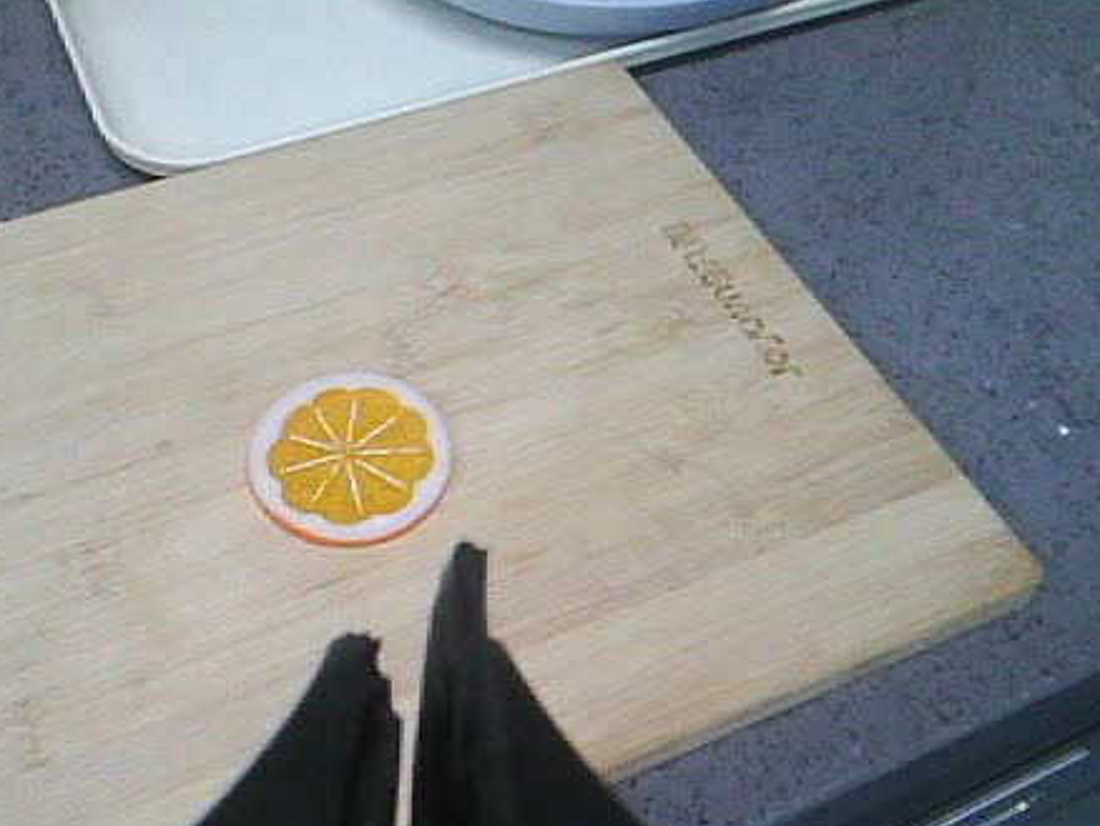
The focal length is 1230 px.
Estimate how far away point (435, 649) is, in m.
0.13
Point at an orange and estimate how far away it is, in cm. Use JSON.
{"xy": [352, 448], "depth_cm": 34.3}
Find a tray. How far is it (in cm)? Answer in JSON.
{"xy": [272, 36], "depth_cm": 47.8}
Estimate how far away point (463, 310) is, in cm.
37.9
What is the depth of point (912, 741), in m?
0.31
